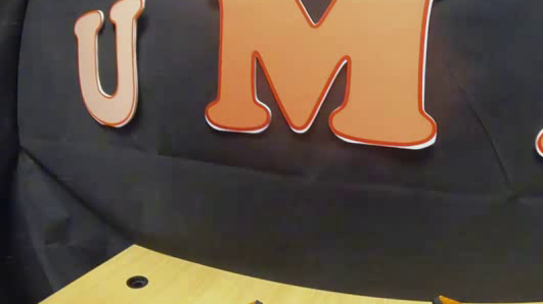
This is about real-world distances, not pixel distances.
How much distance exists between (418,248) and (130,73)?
65.3 cm

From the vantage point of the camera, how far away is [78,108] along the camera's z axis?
70.3cm

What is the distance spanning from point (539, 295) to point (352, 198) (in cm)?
48.6

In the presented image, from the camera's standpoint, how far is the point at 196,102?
550mm

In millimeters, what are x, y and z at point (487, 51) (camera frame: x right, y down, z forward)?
(273, -157, 343)

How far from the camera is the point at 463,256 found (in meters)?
0.478

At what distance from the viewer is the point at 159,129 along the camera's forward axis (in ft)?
2.000

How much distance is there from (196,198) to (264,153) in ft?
0.664

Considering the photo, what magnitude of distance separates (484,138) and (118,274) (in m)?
0.828

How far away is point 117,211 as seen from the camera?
0.785 meters

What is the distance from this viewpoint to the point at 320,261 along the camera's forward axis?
600 mm

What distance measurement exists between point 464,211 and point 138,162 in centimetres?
64.1

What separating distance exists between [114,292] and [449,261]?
27.91 inches

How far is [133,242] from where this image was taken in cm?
81.9

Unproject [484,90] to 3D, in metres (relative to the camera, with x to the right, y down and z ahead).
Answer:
(0.278, -0.100, 0.364)

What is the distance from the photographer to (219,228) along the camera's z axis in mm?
658

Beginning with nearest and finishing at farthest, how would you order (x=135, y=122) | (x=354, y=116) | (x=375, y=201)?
(x=354, y=116), (x=375, y=201), (x=135, y=122)

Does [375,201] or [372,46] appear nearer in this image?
[372,46]

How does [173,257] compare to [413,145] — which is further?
[173,257]

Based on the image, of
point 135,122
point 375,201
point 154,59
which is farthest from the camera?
point 135,122

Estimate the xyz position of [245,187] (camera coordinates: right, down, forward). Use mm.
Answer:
(-47, 71, 583)

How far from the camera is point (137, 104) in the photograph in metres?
0.610

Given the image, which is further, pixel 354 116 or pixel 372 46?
pixel 354 116
